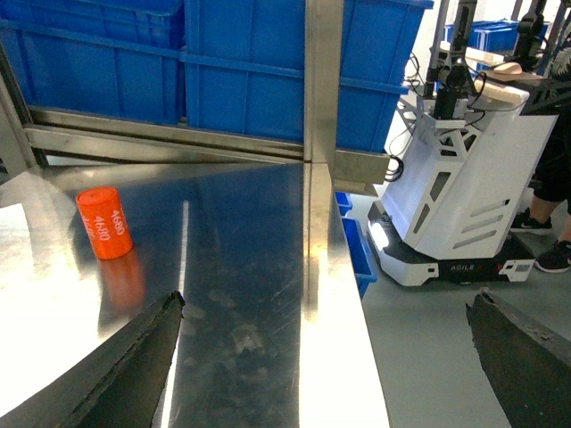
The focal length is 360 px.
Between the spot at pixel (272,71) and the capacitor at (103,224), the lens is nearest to the capacitor at (103,224).
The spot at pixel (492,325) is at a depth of 8.7 centimetres.
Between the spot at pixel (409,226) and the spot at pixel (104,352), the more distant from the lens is the spot at pixel (409,226).
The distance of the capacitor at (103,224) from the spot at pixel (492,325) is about 44.5 centimetres.
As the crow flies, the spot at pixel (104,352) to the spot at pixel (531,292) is 188.5 centimetres.
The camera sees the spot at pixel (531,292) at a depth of 157.4 centimetres.
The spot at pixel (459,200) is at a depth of 142.6 centimetres.
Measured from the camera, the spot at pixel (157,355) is 8.7 centimetres away.
